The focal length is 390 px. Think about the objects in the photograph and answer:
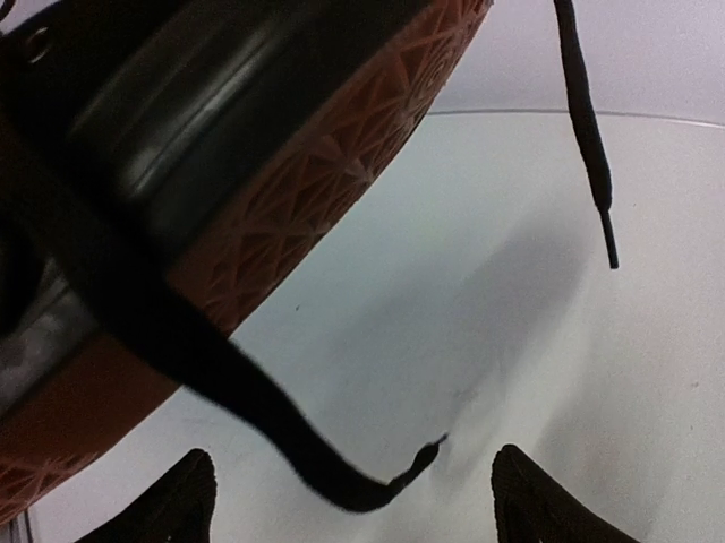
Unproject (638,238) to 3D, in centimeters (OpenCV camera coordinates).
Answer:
(20.2, -2.4, 22.7)

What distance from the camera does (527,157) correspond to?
1.189 feet

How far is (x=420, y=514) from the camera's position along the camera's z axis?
15.8cm

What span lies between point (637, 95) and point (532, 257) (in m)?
0.319

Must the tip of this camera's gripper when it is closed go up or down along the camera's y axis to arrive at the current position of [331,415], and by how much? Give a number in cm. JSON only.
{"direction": "down", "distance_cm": 3.4}

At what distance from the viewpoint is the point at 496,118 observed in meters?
0.462

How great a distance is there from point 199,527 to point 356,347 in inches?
7.16

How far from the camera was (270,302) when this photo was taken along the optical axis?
334 mm

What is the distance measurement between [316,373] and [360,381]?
3.4 centimetres

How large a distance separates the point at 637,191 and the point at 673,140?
0.115 meters

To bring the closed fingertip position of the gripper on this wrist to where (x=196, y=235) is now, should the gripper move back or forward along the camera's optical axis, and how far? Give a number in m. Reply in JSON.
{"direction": "back", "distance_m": 0.044}

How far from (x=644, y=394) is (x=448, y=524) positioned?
0.116 m

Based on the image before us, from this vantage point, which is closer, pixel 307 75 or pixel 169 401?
pixel 307 75

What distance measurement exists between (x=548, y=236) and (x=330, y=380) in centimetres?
18.8

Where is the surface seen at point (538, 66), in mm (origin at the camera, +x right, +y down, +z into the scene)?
(244, -273, 428)

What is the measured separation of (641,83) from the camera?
34.3 centimetres

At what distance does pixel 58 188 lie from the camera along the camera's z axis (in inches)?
1.67

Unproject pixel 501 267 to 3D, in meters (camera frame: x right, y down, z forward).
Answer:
(0.103, -0.003, 0.262)

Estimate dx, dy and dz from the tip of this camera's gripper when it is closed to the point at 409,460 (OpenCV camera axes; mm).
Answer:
(26, 45, 88)

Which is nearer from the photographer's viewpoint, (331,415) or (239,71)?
(239,71)

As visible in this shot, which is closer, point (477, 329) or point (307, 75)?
point (307, 75)

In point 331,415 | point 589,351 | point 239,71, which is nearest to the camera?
point 239,71

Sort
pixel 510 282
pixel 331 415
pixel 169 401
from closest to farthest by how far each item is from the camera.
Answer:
1. pixel 331 415
2. pixel 510 282
3. pixel 169 401

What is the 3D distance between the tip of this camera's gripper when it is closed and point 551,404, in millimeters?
127

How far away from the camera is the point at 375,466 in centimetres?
18.6

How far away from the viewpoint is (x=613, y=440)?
14.4 centimetres

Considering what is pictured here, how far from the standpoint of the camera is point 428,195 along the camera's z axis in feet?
1.228
